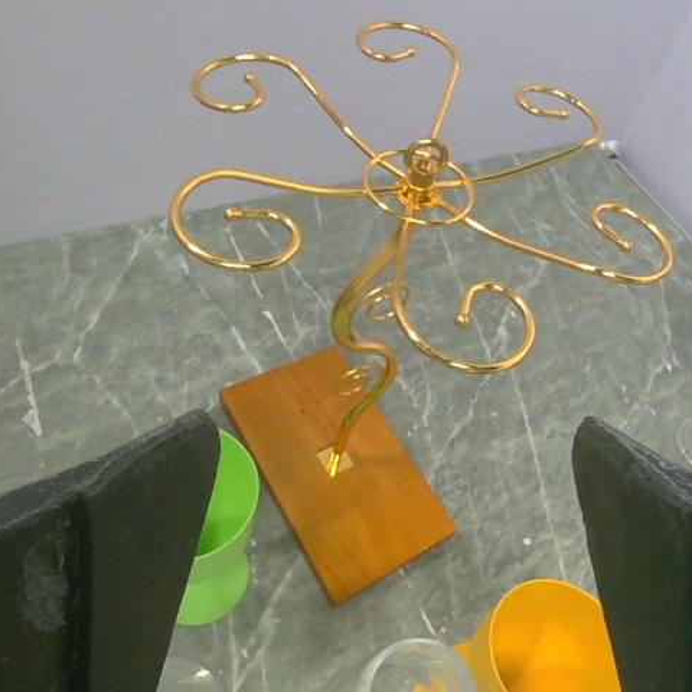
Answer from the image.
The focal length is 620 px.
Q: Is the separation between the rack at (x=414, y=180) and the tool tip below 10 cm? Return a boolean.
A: False
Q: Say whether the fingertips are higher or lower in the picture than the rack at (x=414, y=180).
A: Lower
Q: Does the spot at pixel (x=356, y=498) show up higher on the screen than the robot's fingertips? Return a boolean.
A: False
